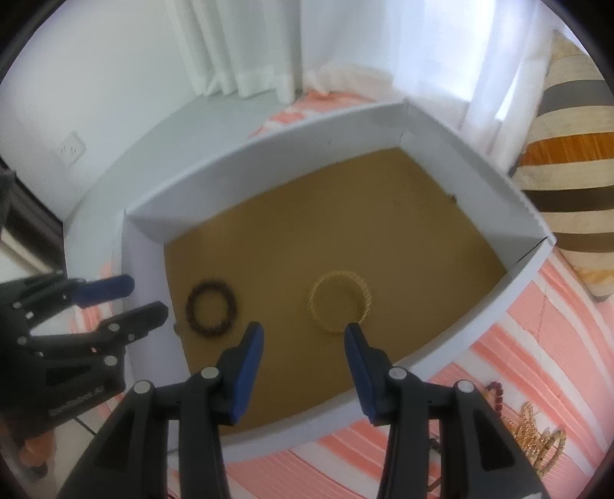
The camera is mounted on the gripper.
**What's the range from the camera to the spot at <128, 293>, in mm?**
The camera is 147 millimeters from the spot at <128, 293>.

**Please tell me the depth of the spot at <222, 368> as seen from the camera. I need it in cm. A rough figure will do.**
Maybe 8 centimeters.

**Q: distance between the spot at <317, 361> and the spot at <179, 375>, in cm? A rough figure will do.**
My estimate is 15 centimeters.

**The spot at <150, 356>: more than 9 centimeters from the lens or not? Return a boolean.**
True

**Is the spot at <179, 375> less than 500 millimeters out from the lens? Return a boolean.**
True

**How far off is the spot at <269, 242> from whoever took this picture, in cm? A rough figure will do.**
30 centimeters or so.

